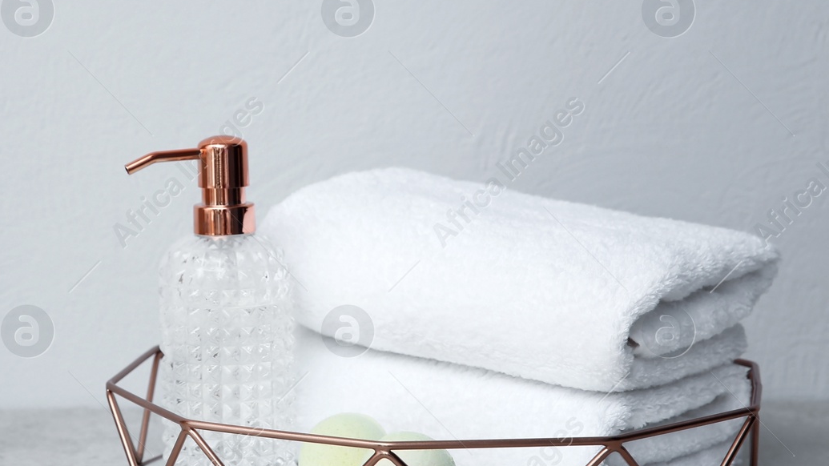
longest extent of the folded white towel seen at 517,276 - 23.9 cm.
the glass soap dispenser camera distance - 84.0 cm.
distance from the glass soap dispenser seen at 226,331 to the rose gold wire tray seen at 382,449 - 12.2 cm.
